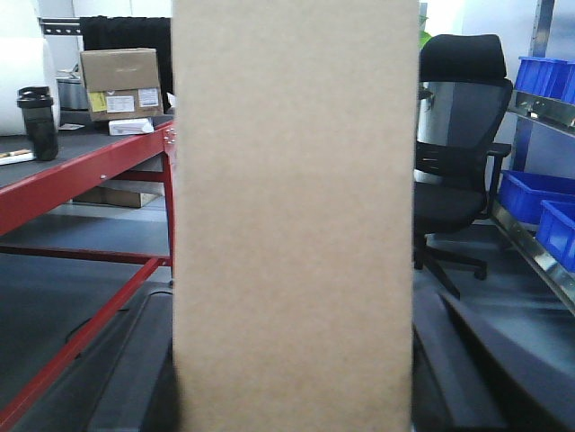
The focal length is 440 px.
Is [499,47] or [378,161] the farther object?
[499,47]

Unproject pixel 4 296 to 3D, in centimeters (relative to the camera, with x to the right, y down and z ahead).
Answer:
(-129.2, 44.1, 202.6)

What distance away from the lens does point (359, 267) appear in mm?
84

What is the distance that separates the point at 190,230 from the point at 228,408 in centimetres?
3.4

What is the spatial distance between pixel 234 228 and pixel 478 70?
239.8 centimetres

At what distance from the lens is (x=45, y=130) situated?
49.88 inches

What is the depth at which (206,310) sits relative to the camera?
8.3cm

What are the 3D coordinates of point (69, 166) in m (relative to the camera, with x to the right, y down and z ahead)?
(-0.632, -0.094, 1.285)

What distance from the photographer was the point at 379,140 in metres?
0.082

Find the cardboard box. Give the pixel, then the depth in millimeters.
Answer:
[292,180], 83 millimeters

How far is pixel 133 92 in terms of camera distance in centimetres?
170.8

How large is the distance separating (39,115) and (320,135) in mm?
1373

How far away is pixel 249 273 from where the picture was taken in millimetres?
84

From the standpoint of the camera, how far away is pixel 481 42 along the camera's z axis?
2130 millimetres

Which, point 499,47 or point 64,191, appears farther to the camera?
point 499,47

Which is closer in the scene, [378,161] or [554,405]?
[554,405]

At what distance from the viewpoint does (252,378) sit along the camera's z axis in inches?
3.32
